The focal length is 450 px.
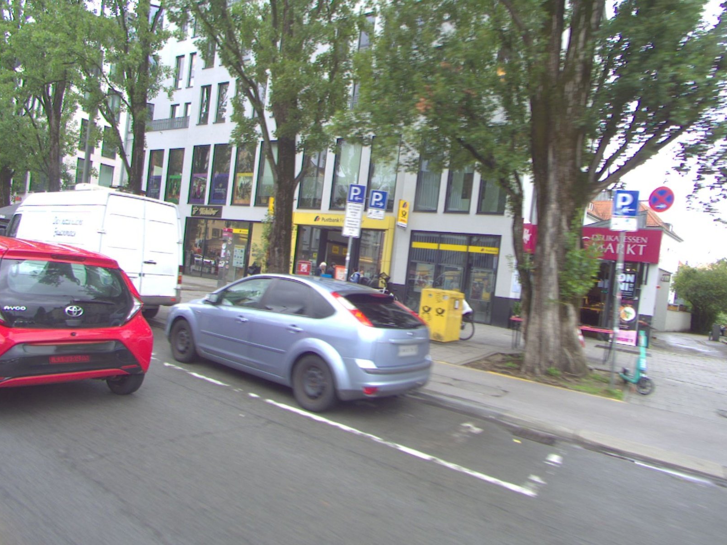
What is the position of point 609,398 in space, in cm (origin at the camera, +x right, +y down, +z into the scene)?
(398, 196, 702)

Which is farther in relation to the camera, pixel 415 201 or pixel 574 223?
pixel 415 201

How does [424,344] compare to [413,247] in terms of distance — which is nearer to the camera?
[424,344]

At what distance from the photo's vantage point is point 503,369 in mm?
8804

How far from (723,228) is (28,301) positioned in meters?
9.60

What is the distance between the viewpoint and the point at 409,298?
20.9 meters

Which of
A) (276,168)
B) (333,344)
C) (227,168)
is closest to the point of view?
(333,344)

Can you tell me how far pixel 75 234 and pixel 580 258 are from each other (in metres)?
9.71

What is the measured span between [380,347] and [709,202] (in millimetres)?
6788

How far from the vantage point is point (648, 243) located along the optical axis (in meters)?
16.3

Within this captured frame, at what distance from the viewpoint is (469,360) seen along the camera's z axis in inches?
363

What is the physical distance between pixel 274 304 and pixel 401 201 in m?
14.2

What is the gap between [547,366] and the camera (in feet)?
27.7

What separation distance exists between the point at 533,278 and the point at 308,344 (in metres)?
5.58

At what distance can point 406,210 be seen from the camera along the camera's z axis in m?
19.8

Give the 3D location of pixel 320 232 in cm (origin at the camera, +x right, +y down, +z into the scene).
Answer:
(-215, -193, 2272)

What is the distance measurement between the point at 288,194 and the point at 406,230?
317 inches

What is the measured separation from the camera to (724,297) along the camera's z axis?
37.0 meters

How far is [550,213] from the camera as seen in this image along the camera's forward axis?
28.1 feet

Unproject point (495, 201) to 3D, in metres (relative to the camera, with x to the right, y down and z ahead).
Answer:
(5.88, -3.02, 19.78)

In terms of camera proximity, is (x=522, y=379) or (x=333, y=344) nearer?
(x=333, y=344)

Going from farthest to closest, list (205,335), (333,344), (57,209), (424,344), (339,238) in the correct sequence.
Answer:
1. (339,238)
2. (57,209)
3. (205,335)
4. (424,344)
5. (333,344)

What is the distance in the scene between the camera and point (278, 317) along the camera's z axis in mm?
5457
